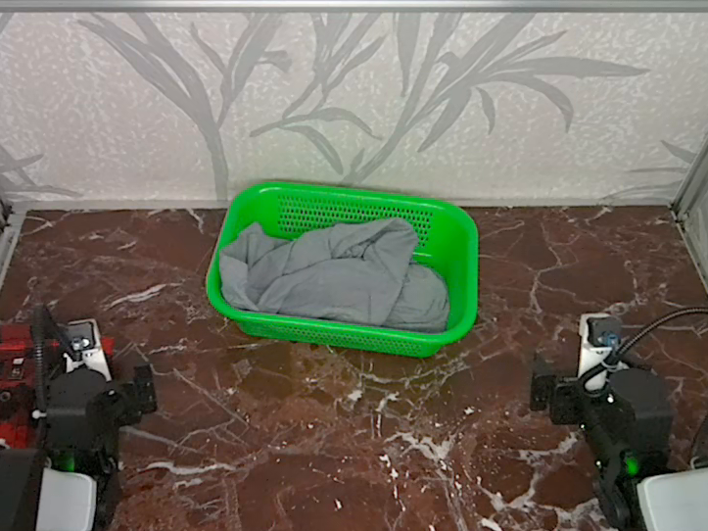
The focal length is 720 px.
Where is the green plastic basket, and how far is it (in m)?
(354, 270), 1.093 m
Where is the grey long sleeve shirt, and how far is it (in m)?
(362, 272), 1.092 m
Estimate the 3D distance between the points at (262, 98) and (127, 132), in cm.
23.2
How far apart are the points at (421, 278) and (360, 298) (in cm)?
10.1
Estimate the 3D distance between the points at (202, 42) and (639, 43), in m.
0.644
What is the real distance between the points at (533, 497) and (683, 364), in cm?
32.9
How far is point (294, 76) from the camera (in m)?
1.100
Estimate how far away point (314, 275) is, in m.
1.091
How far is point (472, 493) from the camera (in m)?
0.926
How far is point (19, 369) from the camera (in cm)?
94.9
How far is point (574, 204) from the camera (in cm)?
127.8
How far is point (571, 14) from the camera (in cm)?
103.2
